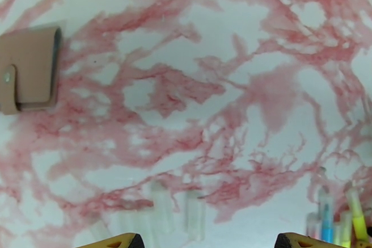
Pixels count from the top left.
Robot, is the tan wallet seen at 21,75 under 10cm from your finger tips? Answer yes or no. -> no
